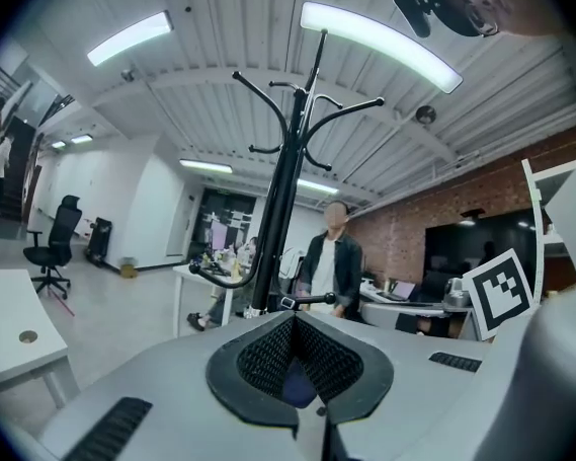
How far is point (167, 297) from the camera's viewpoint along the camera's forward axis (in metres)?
1.971

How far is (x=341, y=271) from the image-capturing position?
1032mm

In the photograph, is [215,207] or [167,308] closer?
[167,308]

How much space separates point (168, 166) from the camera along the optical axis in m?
2.942

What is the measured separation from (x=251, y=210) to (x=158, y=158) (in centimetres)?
287.3

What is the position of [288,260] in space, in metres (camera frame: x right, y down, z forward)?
(0.000, 0.378, 1.875)

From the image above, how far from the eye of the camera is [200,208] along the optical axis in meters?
4.675

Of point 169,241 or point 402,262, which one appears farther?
point 169,241

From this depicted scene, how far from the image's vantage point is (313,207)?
15.381ft

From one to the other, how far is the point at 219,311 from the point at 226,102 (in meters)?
2.799

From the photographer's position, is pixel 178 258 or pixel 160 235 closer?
pixel 160 235

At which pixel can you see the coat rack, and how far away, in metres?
[284,180], 0.309 metres

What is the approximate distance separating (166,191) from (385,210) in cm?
510.8

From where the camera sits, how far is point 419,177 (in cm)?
226.0

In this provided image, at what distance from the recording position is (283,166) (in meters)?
0.315

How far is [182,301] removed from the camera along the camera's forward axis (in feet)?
6.551

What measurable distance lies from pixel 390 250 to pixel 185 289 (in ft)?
13.043

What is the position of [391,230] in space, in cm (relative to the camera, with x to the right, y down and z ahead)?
(207.2, -1.5, 272.6)
